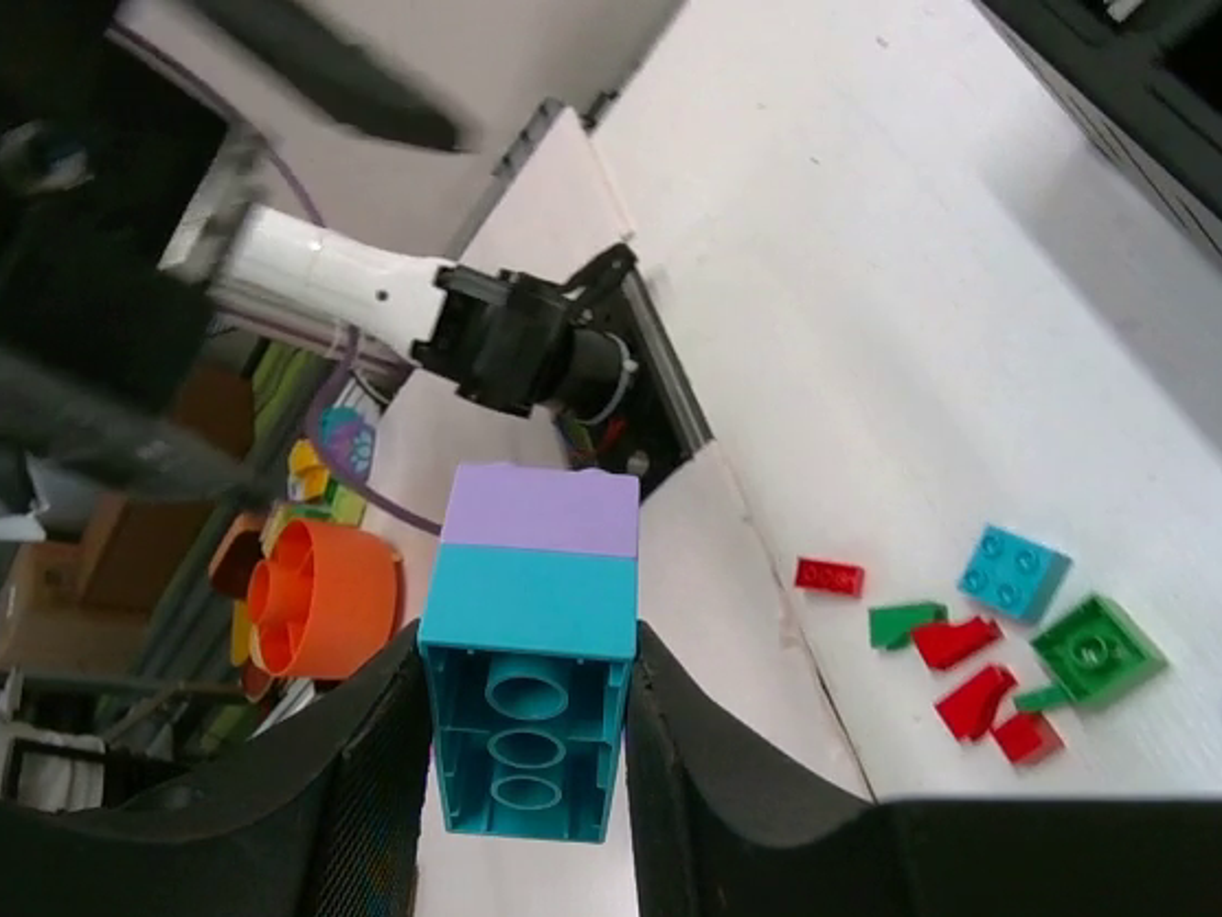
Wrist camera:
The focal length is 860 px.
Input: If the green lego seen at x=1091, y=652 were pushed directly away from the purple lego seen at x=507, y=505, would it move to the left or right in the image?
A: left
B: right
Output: B
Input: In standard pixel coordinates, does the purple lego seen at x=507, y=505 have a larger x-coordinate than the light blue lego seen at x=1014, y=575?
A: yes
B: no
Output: B
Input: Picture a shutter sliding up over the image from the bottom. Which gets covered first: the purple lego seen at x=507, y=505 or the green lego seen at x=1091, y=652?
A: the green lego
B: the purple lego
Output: A
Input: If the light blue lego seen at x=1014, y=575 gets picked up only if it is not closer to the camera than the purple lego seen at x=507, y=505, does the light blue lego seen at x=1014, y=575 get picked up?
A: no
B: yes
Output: B
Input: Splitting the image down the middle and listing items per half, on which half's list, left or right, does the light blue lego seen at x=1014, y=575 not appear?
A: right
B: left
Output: B
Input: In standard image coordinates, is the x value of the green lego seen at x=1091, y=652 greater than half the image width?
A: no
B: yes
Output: B
